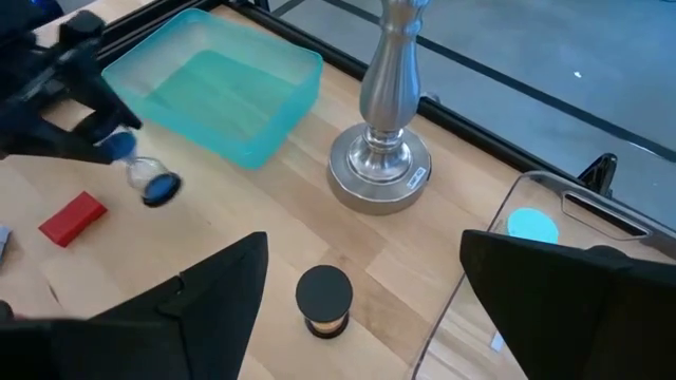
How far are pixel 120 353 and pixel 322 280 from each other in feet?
0.810

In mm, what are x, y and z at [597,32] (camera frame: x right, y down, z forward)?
(1485, -892, 1941)

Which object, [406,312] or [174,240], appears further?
[174,240]

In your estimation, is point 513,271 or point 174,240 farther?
point 174,240

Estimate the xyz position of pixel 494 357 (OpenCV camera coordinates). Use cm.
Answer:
(15.8, 16.9, 34.1)

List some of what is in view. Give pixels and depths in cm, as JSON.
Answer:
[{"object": "small sand timer", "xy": [143, 167], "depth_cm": 34.9}, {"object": "orange-based sand timer", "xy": [323, 301], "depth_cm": 27.6}, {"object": "teal cylinder", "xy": [532, 224], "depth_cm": 30.7}]

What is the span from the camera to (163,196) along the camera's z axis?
14.32 inches

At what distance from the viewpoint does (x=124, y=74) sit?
1.596 ft

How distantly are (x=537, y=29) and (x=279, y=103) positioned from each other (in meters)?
2.061

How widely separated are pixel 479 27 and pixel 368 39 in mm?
656

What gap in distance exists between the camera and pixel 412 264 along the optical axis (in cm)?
39.3

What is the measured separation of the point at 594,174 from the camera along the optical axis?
43.1 cm

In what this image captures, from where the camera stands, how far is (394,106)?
327mm

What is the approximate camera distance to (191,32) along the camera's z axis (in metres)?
0.560

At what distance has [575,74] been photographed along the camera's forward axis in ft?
5.801

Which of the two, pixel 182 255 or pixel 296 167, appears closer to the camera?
pixel 182 255

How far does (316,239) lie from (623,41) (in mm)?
2365

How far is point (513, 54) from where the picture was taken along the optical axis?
1852 mm
